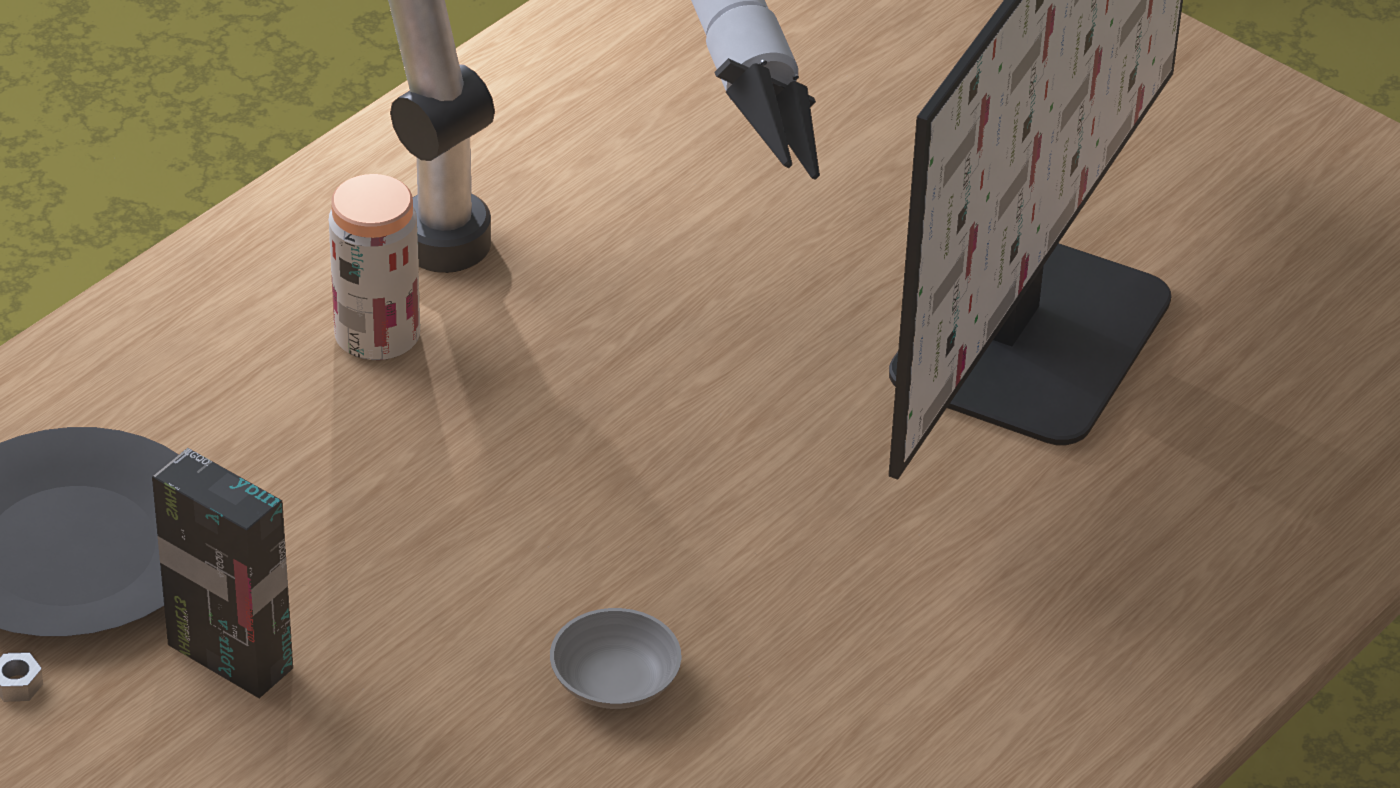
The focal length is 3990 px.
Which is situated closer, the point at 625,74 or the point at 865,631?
the point at 865,631

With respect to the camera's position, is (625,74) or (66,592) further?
(625,74)

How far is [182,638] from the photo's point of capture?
2.912 metres

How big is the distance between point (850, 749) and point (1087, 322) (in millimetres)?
501

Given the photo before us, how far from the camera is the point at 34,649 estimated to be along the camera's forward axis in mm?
2925

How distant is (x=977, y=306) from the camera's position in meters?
3.009

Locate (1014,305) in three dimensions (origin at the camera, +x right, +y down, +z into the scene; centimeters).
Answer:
(24.5, -6.9, 310.9)

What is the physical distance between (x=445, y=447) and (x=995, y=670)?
474 millimetres

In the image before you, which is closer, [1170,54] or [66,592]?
[66,592]

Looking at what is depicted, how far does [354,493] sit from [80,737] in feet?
1.029

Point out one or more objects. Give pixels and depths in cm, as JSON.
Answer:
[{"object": "box", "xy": [223, 572], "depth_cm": 282.7}, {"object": "jar", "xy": [374, 267], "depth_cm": 309.2}]

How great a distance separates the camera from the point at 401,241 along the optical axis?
10.127ft

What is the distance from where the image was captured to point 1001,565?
3.014 meters

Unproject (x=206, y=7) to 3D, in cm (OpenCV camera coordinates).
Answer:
(-57.6, -45.1, 465.0)

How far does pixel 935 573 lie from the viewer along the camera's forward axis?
9.862ft

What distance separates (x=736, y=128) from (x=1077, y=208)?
34.8 centimetres

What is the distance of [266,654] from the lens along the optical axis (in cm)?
287.4

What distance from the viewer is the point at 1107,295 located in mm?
3231
